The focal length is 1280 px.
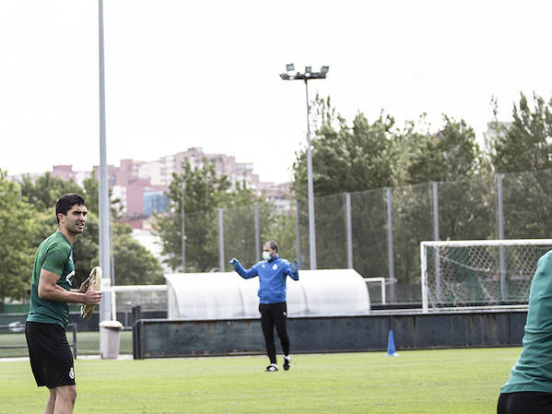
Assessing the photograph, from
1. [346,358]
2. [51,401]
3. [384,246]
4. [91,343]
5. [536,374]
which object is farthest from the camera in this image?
[384,246]

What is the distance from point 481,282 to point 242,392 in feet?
78.3

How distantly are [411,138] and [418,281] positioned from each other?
94.9 ft

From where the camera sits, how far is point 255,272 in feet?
73.7

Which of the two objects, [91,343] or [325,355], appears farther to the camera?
[91,343]

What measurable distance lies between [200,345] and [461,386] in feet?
39.3

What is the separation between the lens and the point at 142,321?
1099 inches

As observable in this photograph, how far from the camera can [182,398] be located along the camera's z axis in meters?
16.6

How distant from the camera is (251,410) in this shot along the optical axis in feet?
48.3

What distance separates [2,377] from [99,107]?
10.9 meters

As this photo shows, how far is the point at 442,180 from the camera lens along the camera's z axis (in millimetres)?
75167

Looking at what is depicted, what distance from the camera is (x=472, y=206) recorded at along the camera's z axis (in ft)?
153

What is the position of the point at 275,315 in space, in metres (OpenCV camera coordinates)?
(-0.02, 1.88, 22.28)

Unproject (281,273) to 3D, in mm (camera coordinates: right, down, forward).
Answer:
(92, 1132, 21958)

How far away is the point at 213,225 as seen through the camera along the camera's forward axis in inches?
2702

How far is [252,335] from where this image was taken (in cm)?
2922

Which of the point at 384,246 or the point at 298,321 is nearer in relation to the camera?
the point at 298,321

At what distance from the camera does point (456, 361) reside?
24.0m

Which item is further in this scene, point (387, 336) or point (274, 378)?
point (387, 336)

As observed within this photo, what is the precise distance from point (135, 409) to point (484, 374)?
6871 millimetres

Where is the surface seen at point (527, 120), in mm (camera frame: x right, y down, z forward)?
(13125, -4506, 69090)

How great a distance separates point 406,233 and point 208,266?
2605 centimetres

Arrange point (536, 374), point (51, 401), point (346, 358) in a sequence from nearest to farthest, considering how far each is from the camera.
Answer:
point (536, 374) → point (51, 401) → point (346, 358)
